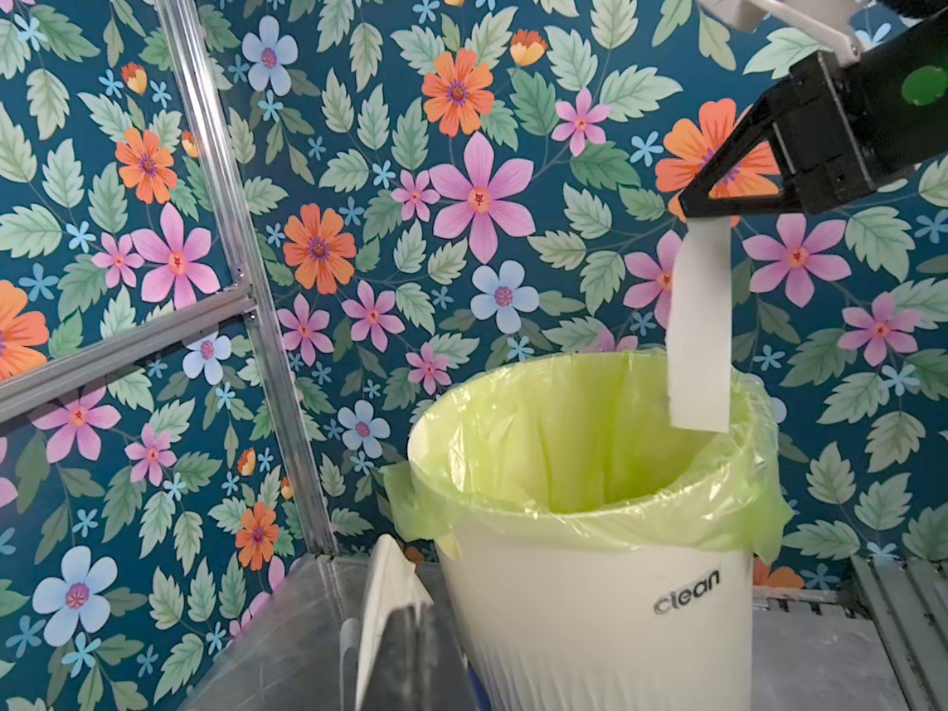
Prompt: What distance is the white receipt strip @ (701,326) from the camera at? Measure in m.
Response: Its depth is about 0.352 m.

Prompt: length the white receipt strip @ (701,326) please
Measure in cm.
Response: It's about 13.2 cm long.

